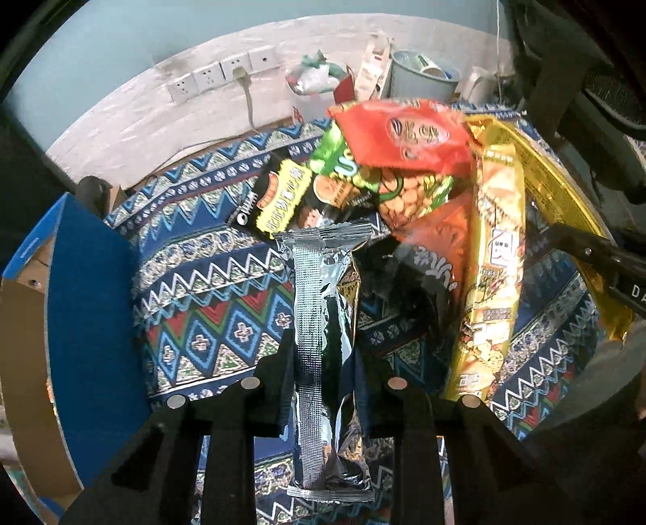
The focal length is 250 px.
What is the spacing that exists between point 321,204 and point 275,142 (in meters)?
0.120

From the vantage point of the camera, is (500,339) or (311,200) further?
(311,200)

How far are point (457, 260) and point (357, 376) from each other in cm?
10.9

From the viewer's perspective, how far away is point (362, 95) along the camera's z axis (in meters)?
0.648

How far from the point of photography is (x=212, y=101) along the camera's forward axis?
587mm

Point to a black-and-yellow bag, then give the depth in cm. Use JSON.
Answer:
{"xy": [283, 198], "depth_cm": 19.2}

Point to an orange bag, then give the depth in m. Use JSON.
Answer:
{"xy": [440, 242], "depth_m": 0.154}

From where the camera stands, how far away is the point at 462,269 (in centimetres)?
14.5

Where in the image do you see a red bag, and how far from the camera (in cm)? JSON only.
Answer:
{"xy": [404, 137], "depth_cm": 17.6}

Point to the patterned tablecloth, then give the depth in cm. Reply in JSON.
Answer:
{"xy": [210, 291], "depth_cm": 19.3}

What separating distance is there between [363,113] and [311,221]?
101 mm

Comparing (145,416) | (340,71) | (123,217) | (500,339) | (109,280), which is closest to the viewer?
(500,339)

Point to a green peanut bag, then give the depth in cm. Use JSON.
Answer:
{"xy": [404, 194], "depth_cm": 18.8}

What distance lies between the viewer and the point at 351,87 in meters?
0.537

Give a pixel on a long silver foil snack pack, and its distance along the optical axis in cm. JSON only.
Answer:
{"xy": [323, 323], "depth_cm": 10.4}

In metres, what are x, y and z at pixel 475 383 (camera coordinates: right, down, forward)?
(0.105, 0.076, 0.133)

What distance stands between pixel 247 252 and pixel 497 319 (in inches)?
7.99

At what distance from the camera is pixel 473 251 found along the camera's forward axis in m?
0.137

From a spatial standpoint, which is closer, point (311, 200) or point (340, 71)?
point (311, 200)

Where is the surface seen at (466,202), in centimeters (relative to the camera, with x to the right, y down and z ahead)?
(11.3, -5.4, 16.3)

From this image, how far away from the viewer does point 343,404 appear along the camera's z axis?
9.4 centimetres

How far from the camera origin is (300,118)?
2.081 ft

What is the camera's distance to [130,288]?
20.4cm
